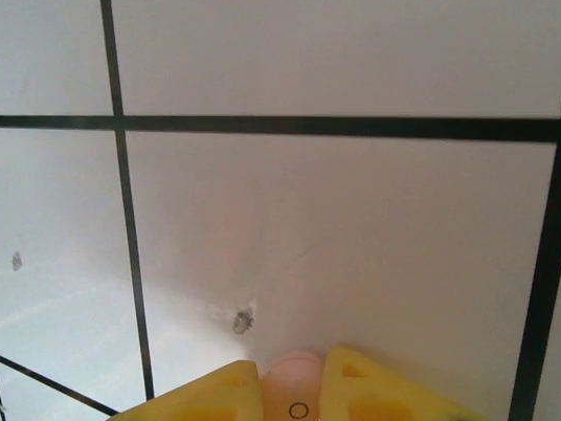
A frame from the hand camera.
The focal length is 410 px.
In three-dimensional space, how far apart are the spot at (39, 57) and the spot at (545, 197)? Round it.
approximately 13 cm
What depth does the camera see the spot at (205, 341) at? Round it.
approximately 11 cm
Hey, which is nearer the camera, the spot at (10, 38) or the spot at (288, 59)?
the spot at (288, 59)
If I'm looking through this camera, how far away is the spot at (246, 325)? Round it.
approximately 10 cm
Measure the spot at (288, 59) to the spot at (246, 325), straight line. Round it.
approximately 6 cm
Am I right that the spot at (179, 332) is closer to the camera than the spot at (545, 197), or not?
no
